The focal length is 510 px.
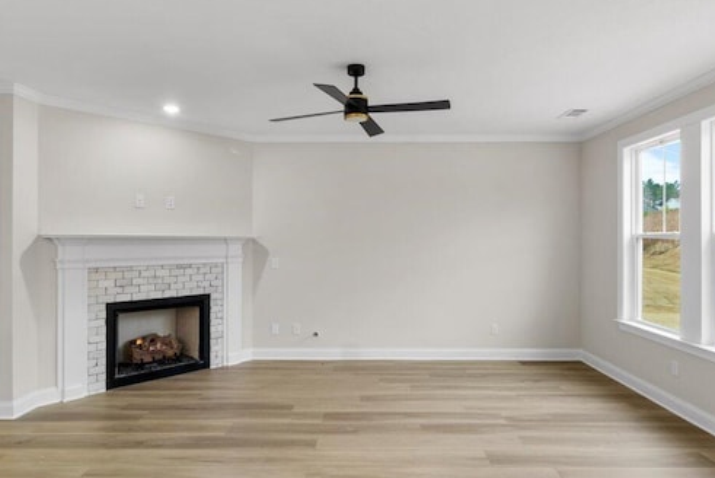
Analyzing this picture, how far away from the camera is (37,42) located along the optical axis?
319cm

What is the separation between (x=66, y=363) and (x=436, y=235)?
3.85m

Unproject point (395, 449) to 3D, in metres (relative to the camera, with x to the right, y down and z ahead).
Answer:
(0.25, 1.36, 3.31)

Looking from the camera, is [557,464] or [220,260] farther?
[220,260]

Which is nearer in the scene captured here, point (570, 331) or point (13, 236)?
point (13, 236)

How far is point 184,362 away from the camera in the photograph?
17.5ft

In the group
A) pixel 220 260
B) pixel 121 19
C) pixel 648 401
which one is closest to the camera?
pixel 121 19

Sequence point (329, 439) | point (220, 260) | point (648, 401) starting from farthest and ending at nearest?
point (220, 260)
point (648, 401)
point (329, 439)

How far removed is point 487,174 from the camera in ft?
19.1

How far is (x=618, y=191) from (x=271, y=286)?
3.76 metres

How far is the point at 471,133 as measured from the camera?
5.73 metres

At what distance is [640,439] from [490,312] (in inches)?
96.5

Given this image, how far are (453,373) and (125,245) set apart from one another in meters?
3.42

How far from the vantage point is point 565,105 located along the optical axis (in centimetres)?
455

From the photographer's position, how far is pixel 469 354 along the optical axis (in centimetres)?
580

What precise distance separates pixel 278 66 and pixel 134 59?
3.15ft

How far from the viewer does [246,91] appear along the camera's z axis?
13.7 feet

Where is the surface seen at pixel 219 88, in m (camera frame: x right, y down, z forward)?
(-1.10, -1.20, 4.10)

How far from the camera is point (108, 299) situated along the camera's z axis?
4.71 m

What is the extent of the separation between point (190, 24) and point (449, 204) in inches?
144

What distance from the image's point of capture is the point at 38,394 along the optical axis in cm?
419

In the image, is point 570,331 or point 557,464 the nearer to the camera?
point 557,464

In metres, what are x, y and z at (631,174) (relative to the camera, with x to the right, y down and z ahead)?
(2.63, -0.62, 4.91)
